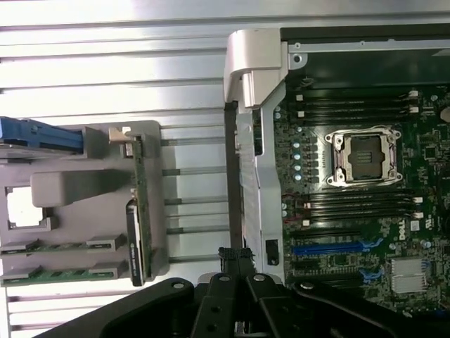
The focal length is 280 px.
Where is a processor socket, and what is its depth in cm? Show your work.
Position in the image: (364, 153)
Endpoints: (334, 157), (396, 155)
Size in pixels = √((396 − 334)² + (157 − 155)²) = 62 px
True size ≈ 8.3 cm
Depth = focal length × true size / size in pixels = 280 × 8.3 / 62 = 37.5 cm
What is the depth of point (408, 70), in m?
0.30
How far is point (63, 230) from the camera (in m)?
0.36
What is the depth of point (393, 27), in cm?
20.7
